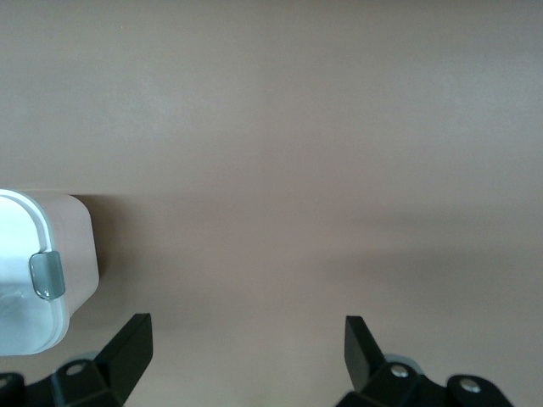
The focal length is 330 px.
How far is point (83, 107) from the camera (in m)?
0.547
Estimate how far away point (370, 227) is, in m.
0.567
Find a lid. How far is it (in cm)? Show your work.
Location: (35, 317)
Endpoints: (34, 201), (34, 353)
Apparent size = 353 − 201 = 152 px
Physical size ≈ 21.3 cm
Distance = focal length × physical size / apparent size = 330 × 21.3 / 152 = 46.2 cm
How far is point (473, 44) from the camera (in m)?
0.507
